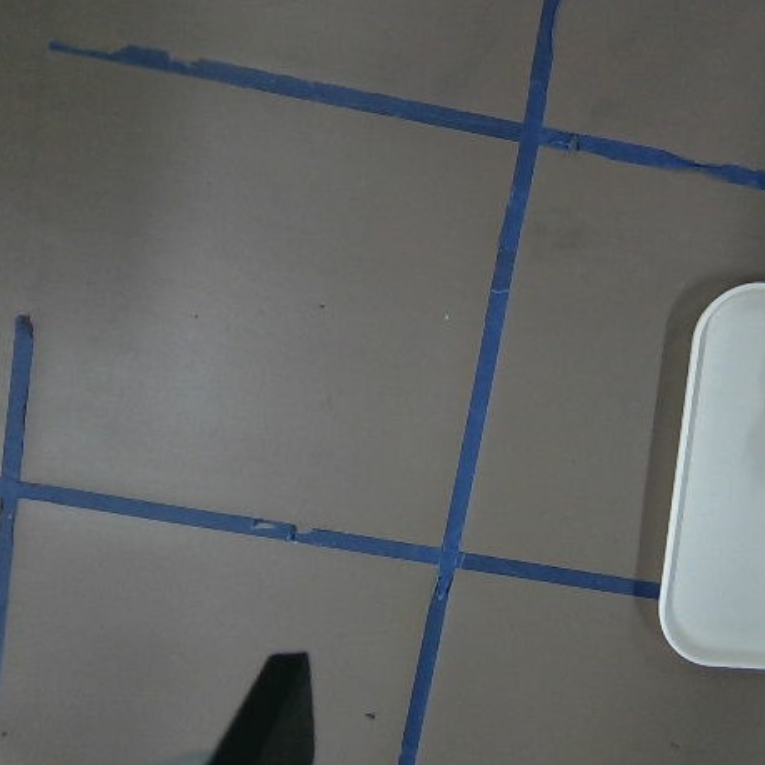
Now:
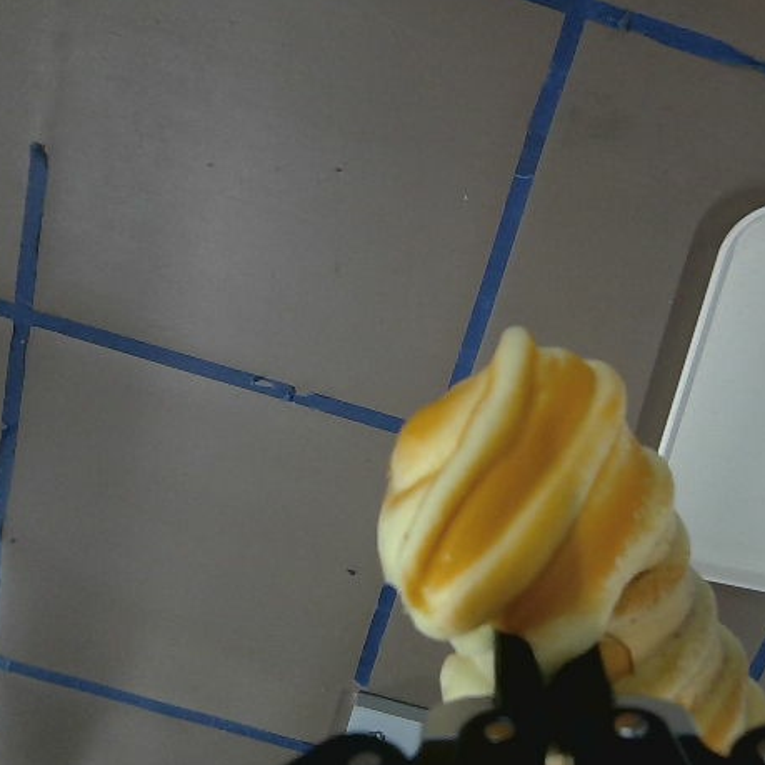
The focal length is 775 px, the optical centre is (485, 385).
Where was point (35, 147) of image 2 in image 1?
[21, 320]
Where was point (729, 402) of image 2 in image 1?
[727, 481]
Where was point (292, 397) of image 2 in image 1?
[294, 536]
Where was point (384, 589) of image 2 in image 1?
[406, 732]
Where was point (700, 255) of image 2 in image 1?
[676, 344]
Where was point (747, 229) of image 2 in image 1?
[716, 313]
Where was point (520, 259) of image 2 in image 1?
[506, 368]
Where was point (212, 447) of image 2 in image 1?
[214, 601]
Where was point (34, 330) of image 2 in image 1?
[22, 503]
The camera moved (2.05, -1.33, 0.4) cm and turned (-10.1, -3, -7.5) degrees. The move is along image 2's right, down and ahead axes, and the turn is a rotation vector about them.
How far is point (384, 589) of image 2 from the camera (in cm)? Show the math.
Match in image 1: (406, 732)
Lens distortion: small
Without the rotation = (406, 732) rotated by (10.1, 3, 7.5) degrees = (417, 568)
Disparity in x = 417 - 384 = 33 px
Pixels from centre = 417 - 485 = -68 px
Depth = (focal length × move right - pixels from centre × move ahead) / disparity = (775 × 2.05 - (-68) × 0.4) / 33 = (1588.75 - (-27.2)) / 33 = 1615.95 / 33 = 49.0 cm
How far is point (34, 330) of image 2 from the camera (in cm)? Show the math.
Match in image 1: (22, 503)
Lens distortion: small
Without the rotation = (22, 503) rotated by (10.1, 3, 7.5) degrees = (75, 308)
Disparity in x = 75 - 34 = 41 px
Pixels from centre = 75 - 485 = -410 px
Depth = (focal length × move right - pixels from centre × move ahead) / disparity = (775 × 2.05 - (-410) × 0.4) / 41 = (1588.75 - (-164)) / 41 = 1752.75 / 41 = 42.8 cm
